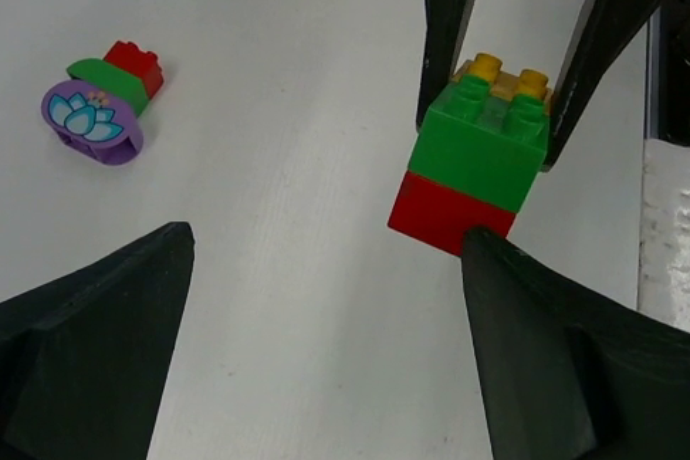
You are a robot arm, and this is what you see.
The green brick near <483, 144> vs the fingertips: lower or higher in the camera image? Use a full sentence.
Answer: In the camera image, the green brick near <483, 144> appears higher than the fingertips.
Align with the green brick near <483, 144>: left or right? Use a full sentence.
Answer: To grasp the green brick near <483, 144>, the jaws have to slide right.
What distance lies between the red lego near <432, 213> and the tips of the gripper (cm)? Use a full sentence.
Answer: The distance from the fingertips to the red lego near <432, 213> is 3 centimetres.
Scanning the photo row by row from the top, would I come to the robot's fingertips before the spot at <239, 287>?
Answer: Yes.
